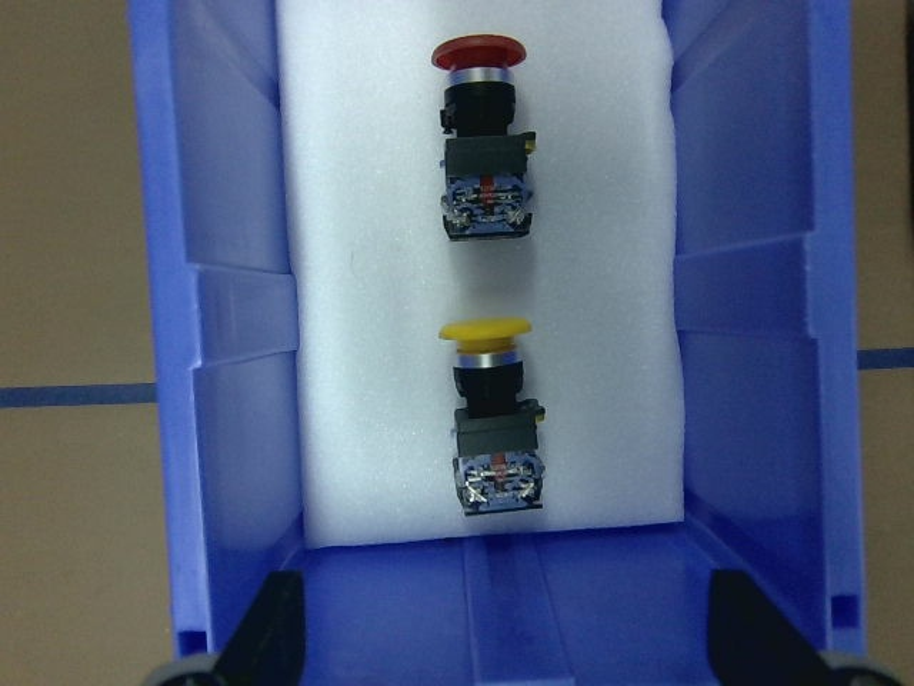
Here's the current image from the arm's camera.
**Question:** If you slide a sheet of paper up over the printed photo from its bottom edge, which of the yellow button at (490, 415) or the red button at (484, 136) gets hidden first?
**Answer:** the yellow button

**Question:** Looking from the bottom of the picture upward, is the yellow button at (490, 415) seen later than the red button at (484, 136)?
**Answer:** no

